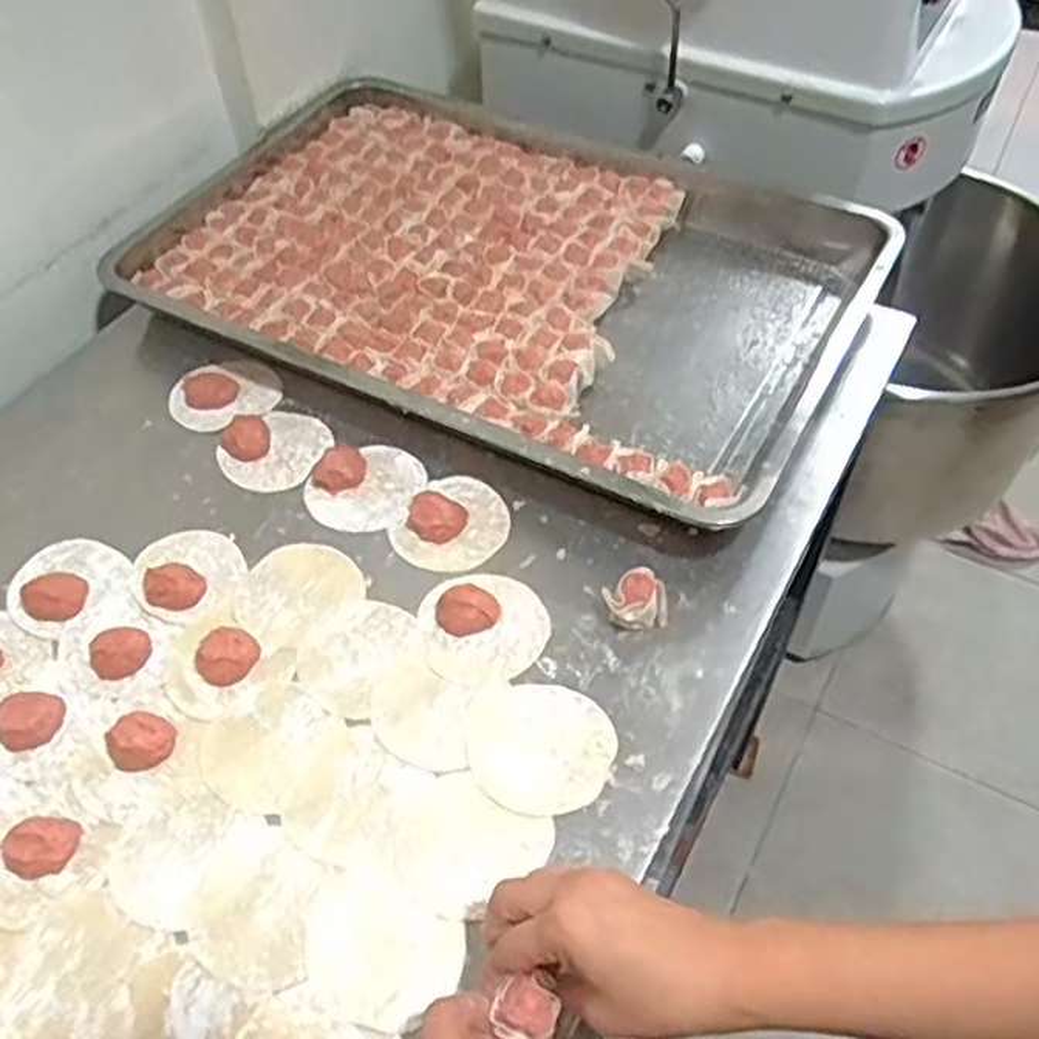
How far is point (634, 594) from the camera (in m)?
0.588
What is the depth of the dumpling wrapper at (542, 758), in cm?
56.2
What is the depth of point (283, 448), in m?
0.707
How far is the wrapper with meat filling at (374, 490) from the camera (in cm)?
68.7
